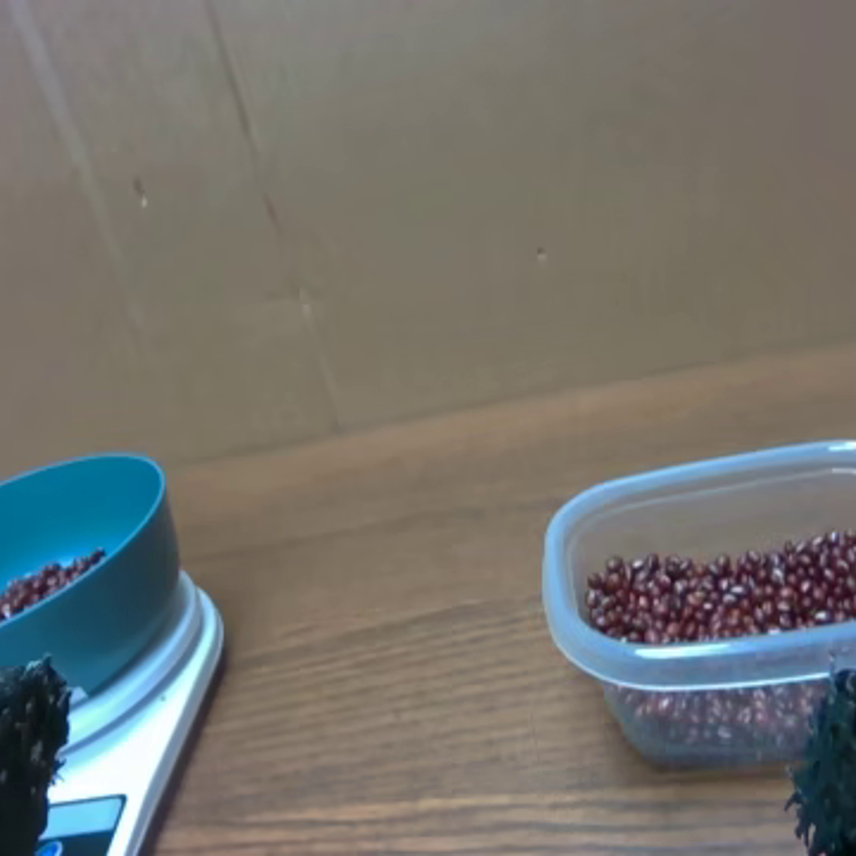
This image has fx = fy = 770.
What do the fingertips have to move, sideways, up/down and forward/back, to reach the white scale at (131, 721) (millimetres)? Number only. Use signs: + is right and up and forward.
[-145, -199, 190]
What's the remaining forward stroke to the bright blue bowl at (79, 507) (millimetres)? Number only.
312
left or right to line up w/ the bright blue bowl?
left
